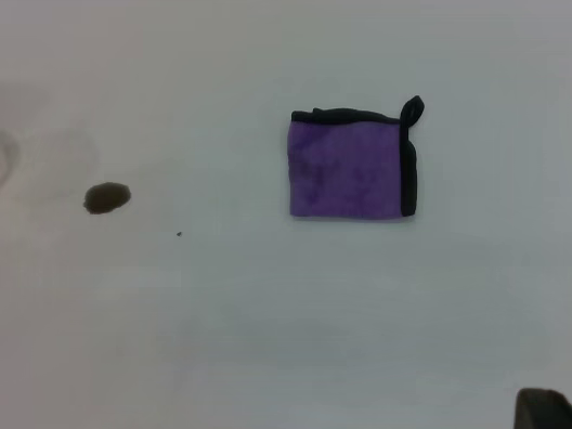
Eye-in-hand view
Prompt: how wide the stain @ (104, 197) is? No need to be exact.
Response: Roughly 42 millimetres

